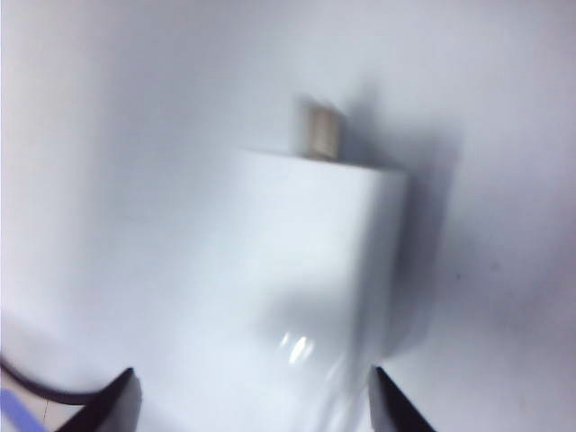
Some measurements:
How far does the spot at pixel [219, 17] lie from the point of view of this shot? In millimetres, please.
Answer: 179 millimetres.
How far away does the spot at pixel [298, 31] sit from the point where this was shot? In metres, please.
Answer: 0.160 metres.
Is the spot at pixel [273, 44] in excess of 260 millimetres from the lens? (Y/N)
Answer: N.
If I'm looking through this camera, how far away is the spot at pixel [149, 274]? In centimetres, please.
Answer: 21.0 centimetres.
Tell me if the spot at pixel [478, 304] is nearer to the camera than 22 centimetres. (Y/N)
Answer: Y.
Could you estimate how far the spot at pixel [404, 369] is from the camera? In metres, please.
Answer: 0.150 metres.
